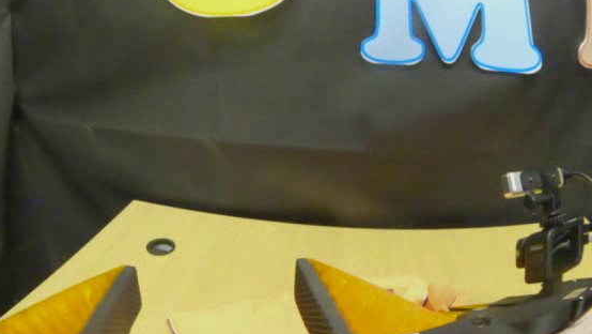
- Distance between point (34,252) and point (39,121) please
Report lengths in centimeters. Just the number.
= 54.7
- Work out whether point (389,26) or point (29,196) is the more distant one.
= point (29,196)
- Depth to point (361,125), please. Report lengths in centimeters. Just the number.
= 70.7
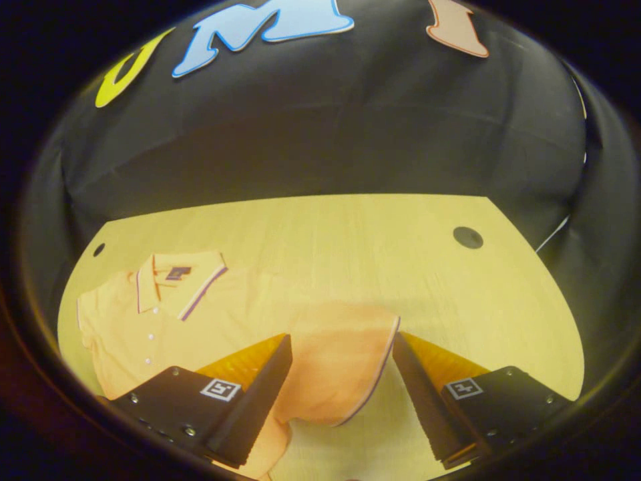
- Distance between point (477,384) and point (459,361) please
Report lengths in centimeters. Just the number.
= 3.4
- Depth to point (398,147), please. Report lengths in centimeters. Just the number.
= 36.9
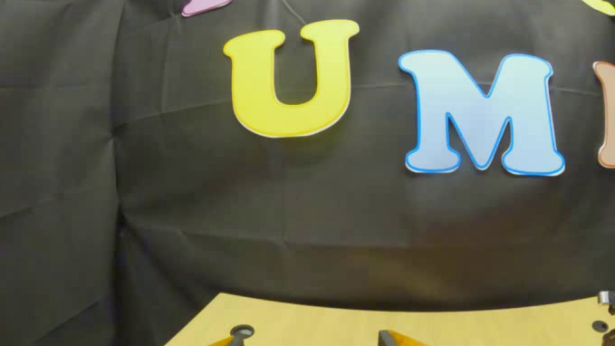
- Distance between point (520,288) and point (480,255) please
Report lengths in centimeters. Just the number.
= 18.2
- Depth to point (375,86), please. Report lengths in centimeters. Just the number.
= 71.0
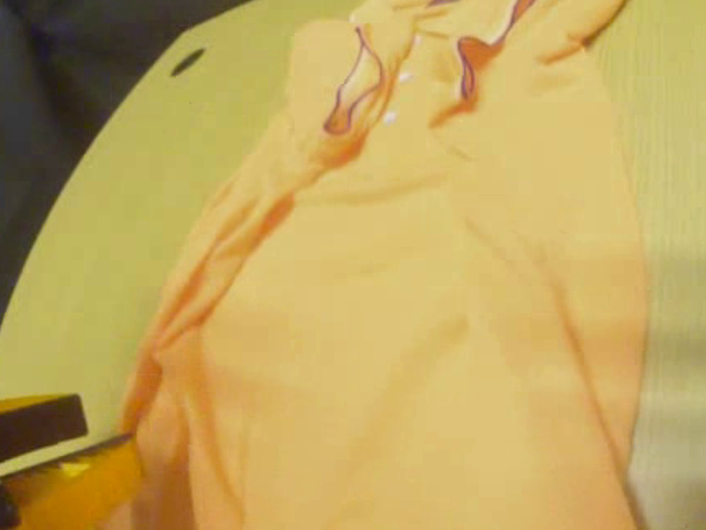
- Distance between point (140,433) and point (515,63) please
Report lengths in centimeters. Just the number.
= 31.8
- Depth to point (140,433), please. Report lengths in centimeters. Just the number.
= 26.9
